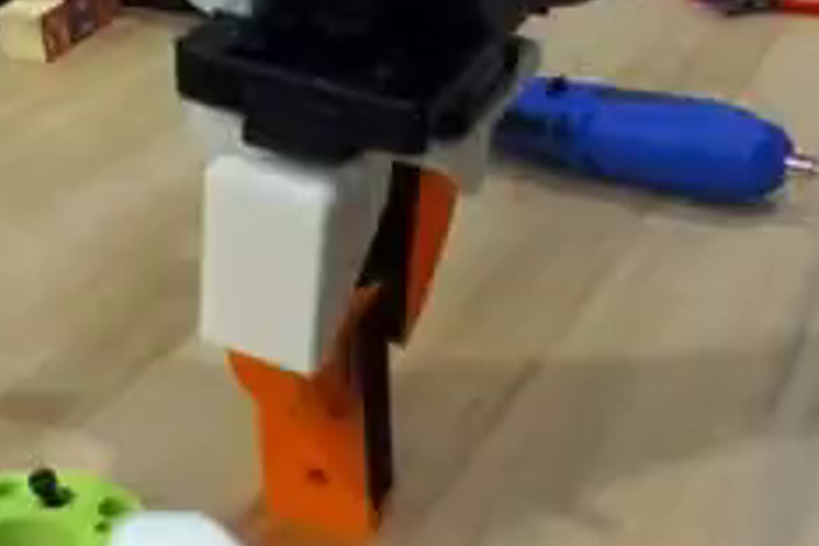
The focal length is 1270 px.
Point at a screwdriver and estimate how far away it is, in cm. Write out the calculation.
Location: (684, 148)
Endpoints: (657, 192), (678, 96)
Span in the image = √((678 - 657)² + (192 - 96)²) = 98 px
True span ≈ 4.5 cm
Distance = focal length · true span / span in the image = 1270 · 4.5 / 98 = 58.3 cm
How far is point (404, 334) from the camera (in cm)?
39.1
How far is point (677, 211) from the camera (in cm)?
60.4
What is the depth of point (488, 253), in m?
0.570
